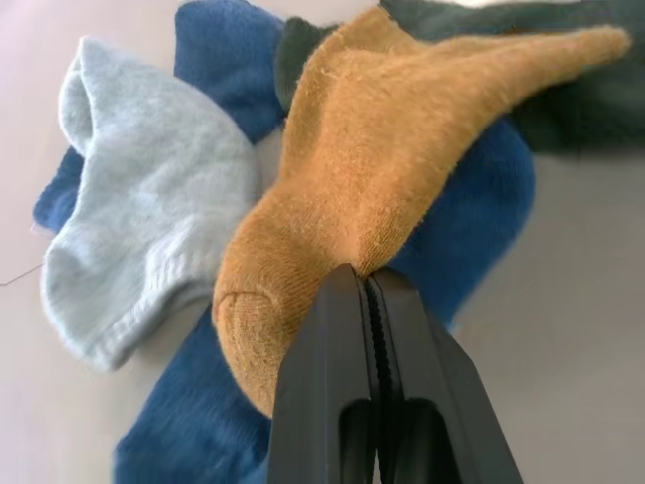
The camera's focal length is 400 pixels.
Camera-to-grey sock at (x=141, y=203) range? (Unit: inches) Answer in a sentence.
The camera is 6.5 in from the grey sock at (x=141, y=203).
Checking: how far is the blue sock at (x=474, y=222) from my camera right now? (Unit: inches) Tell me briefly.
4.7 in.
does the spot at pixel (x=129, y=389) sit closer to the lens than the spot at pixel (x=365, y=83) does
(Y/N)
N.
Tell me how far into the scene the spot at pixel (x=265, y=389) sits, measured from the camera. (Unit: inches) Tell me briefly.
3.9 in or so.
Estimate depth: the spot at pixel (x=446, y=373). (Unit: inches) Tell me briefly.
Looks like 2.5 in.
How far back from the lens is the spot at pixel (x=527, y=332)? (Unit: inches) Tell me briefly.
Around 4.5 in.
